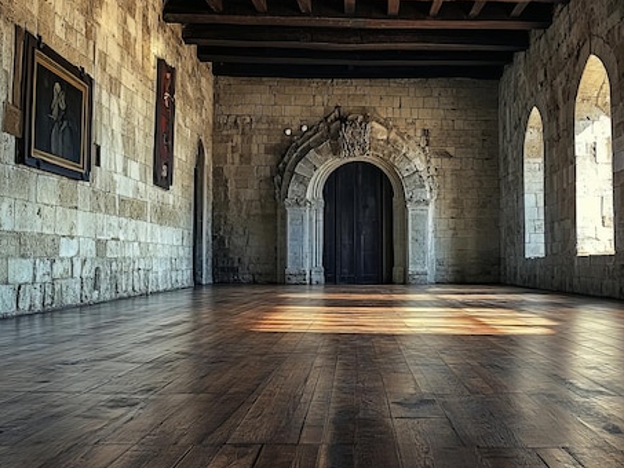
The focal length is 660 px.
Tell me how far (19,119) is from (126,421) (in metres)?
4.36

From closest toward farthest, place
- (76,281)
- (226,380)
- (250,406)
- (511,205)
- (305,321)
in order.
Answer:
(250,406) → (226,380) → (305,321) → (76,281) → (511,205)

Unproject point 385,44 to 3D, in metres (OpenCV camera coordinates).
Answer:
(1.21, -3.13, 10.87)

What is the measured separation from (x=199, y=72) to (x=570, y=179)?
6754mm

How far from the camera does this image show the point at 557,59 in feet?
31.0

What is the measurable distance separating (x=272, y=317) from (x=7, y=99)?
106 inches

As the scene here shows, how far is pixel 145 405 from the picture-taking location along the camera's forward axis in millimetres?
2086

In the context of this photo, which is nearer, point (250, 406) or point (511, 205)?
point (250, 406)

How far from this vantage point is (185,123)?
11057 millimetres

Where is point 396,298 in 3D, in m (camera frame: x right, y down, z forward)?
(1.01, 0.76, 7.85)

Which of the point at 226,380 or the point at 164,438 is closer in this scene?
the point at 164,438

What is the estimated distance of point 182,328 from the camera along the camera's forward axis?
4447mm

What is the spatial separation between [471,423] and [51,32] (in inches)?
225

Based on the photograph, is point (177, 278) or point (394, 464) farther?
point (177, 278)

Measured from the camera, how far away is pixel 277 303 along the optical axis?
6.92 metres

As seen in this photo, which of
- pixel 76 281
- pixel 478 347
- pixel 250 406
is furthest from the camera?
pixel 76 281

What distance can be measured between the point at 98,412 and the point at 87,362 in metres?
1.04

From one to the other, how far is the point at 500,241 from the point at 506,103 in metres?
2.65

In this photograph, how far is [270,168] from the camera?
13125 mm

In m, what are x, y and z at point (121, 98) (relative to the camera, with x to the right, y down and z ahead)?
(-2.27, -1.63, 8.08)

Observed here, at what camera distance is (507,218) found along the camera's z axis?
12.3 meters

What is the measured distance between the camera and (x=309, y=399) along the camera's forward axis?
2.14 metres

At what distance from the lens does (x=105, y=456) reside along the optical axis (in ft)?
5.11
